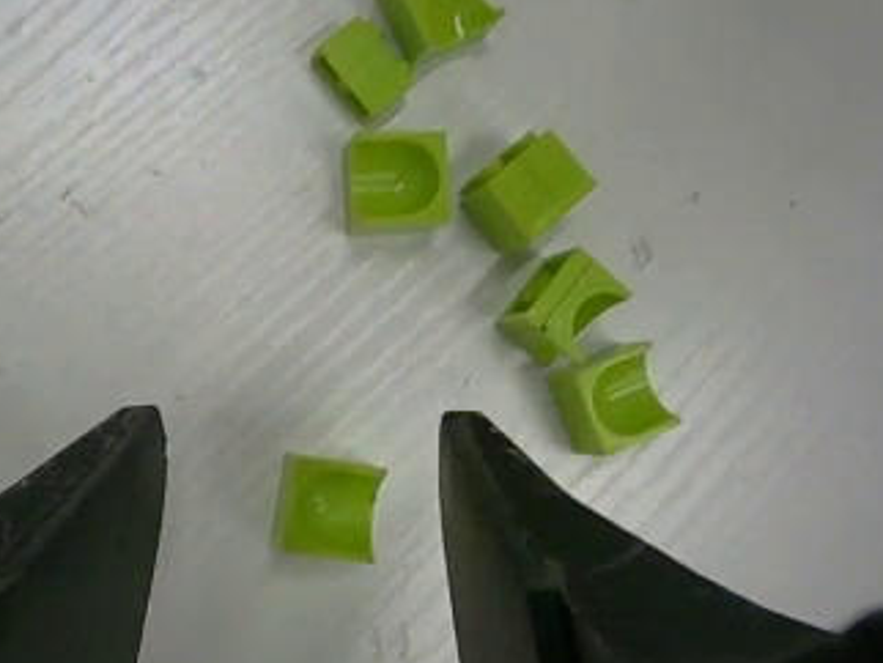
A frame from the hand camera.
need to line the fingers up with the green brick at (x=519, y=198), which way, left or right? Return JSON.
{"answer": "right"}
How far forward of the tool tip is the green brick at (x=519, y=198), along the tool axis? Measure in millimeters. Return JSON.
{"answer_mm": 49}
